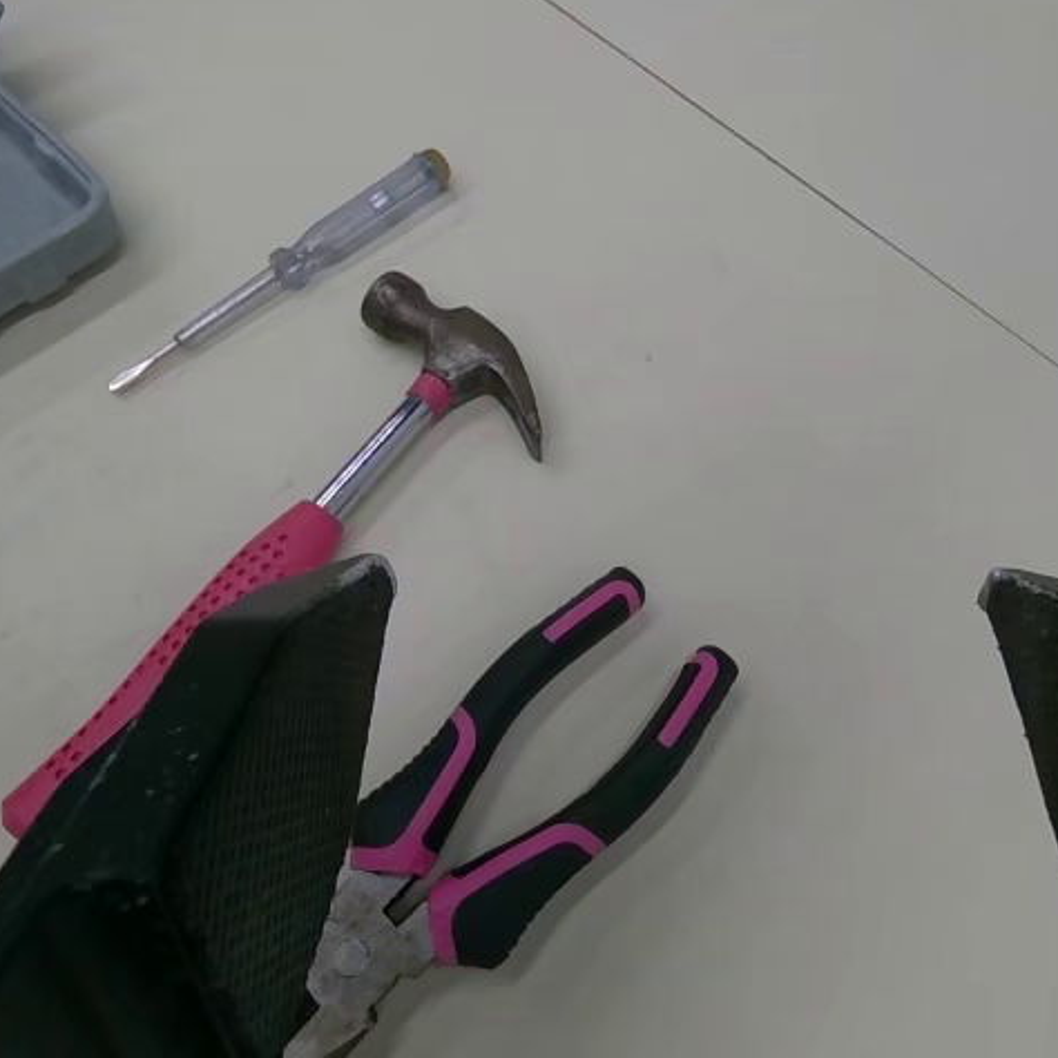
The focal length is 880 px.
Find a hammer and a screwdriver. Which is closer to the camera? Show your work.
Hammer: pixel (472, 360), depth ≈ 25.9 cm
Screwdriver: pixel (420, 177), depth ≈ 29.6 cm
Comparison: 25.9 < 29.6
Closer: hammer
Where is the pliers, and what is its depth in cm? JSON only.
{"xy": [382, 936], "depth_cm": 19.6}
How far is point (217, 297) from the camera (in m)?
0.283
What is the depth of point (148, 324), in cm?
27.5
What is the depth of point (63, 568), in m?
0.242
